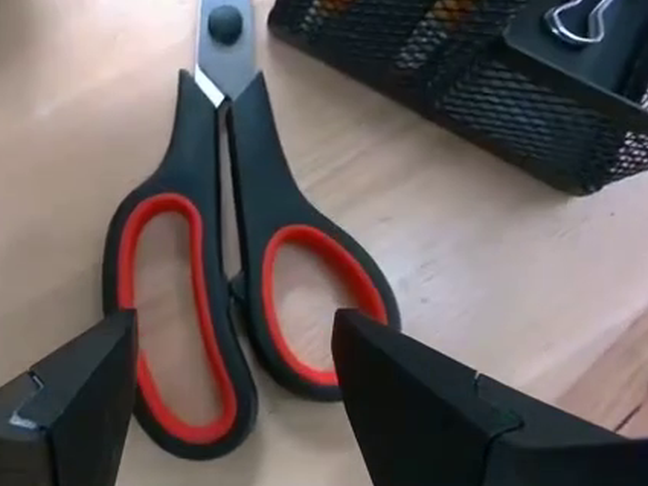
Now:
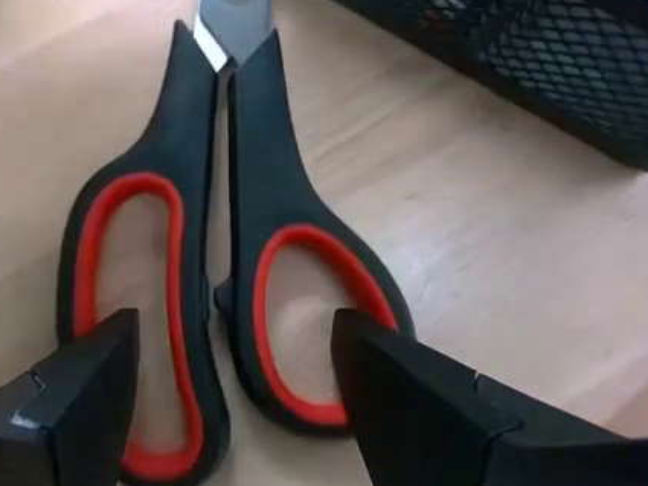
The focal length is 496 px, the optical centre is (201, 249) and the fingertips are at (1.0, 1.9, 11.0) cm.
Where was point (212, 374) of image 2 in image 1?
[239, 353]
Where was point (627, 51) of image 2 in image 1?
[544, 103]
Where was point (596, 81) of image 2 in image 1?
[527, 125]
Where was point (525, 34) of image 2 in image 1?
[468, 89]
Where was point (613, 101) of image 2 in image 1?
[541, 140]
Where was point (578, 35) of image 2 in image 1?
[508, 91]
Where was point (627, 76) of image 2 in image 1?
[548, 122]
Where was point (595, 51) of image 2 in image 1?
[522, 103]
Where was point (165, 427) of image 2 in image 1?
[202, 400]
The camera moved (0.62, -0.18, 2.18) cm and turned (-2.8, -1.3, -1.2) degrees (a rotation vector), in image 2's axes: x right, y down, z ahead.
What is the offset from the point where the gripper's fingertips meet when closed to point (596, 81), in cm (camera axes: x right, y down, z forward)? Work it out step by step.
Match in image 1: (527, 125)
Lens distortion: small
With the camera's turn undone = (527, 125) rotated by (2.8, 1.3, 1.2) degrees = (551, 104)
Shift in x = 551 - 596 = -45 px
Pixels from centre = 551 - 201 = 350 px
Depth = (focal length * move right - pixels from centre * move ahead) / shift = (496 * 0.62 - 350 * 2.18) / (-45) = (307.52 - 763) / (-45) = -455.48 / (-45) = 10.1 cm
Right of the camera ~ 8.2 cm
Down from the camera ~ -3.5 cm
Offset = (right, down, depth) - fingertips = (8.2, -3.5, 10.1) - (1.0, 1.9, 11.0) = (7.2, -5.4, -0.9) cm
If I closed now, would that point be between the fingertips? no
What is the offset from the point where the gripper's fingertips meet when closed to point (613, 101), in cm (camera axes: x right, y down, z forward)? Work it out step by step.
Match in image 1: (541, 140)
Lens distortion: small
With the camera's turn undone = (541, 140) rotated by (2.8, 1.3, 1.2) degrees = (565, 120)
Shift in x = 565 - 613 = -48 px
Pixels from centre = 565 - 201 = 364 px
Depth = (focal length * move right - pixels from centre * move ahead) / shift = (496 * 0.62 - 364 * 2.18) / (-48) = (307.52 - 793.52) / (-48) = -486 / (-48) = 10.1 cm
Right of the camera = (x - centre x) * depth / focal length = (613 - 201) * 10.1 / 496 = 8.4 cm
Down from the camera = (y - centre y) * depth / focal length = (101 - 249) * 10.1 / 496 = -3.0 cm
Offset = (right, down, depth) - fingertips = (8.4, -3.0, 10.1) - (1.0, 1.9, 11.0) = (7.4, -4.9, -0.9) cm
If I closed now, would that point be between the fingertips? no
